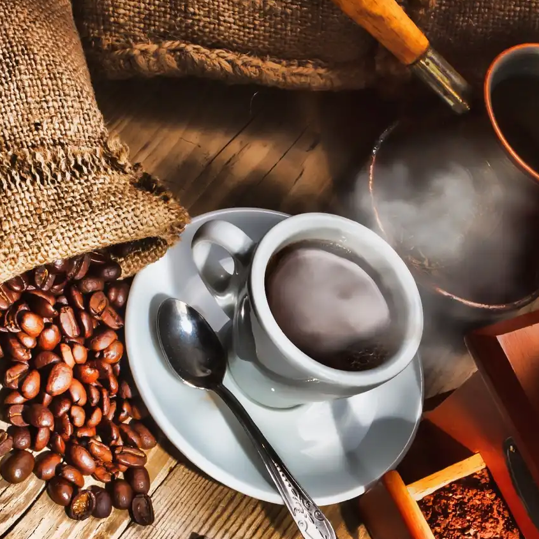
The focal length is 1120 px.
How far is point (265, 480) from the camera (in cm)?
43.3
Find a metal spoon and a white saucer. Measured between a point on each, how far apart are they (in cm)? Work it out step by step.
Metal spoon: at (207, 374), depth: about 43.3 cm
White saucer: at (294, 433), depth: about 45.1 cm
Offset in the image plane: about 4.0 cm
Depth offset = 45.1 - 43.3 = 1.8 cm
Distance = sqrt(offset in the image plane^2 + depth offset^2) = sqrt(4.0^2 + 1.8^2) = 4.4 cm
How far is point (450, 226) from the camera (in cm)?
46.5
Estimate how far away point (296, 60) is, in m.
0.465
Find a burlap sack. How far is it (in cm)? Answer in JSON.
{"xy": [10, 133], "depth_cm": 40.6}
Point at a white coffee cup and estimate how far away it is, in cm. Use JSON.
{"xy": [261, 330], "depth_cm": 40.0}
